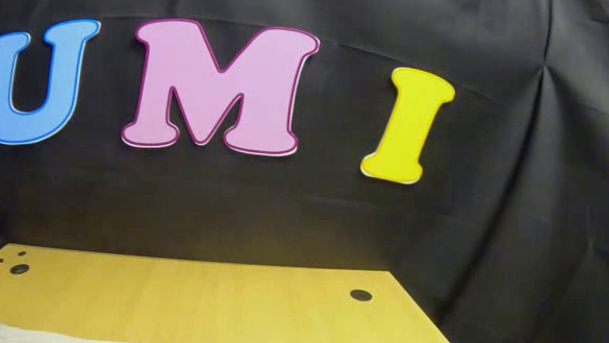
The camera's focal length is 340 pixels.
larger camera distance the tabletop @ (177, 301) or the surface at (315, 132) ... the surface at (315, 132)
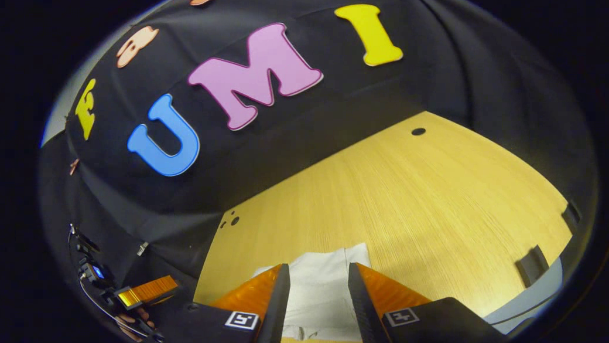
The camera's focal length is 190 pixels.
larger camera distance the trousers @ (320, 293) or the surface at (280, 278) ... the trousers @ (320, 293)
